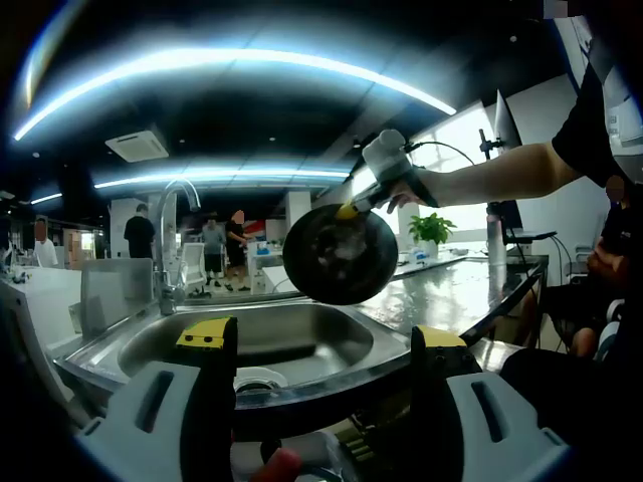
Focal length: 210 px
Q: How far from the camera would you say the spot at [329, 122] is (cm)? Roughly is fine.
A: 301 cm
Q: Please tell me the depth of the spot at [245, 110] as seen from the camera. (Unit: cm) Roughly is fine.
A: 245 cm
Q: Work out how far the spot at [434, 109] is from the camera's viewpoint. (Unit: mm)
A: 2629 mm
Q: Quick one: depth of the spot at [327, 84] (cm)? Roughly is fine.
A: 220 cm
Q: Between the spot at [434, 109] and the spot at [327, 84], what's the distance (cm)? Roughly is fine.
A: 177 cm
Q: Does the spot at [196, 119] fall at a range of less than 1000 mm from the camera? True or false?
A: false
